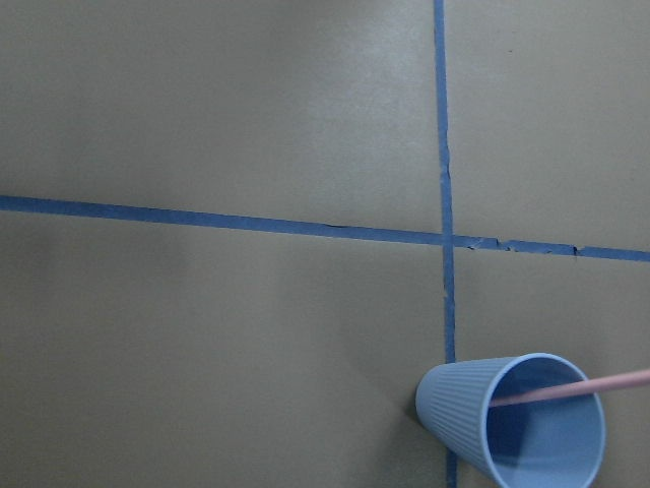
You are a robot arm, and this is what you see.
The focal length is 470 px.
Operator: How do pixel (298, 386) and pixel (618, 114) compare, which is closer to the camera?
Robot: pixel (298, 386)
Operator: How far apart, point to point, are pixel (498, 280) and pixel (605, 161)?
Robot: 17.1 cm
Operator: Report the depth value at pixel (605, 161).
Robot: 44.8 cm
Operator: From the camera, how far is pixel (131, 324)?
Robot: 31.9 cm
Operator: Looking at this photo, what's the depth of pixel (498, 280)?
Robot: 39.7 cm
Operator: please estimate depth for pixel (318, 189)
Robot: 36.9 cm
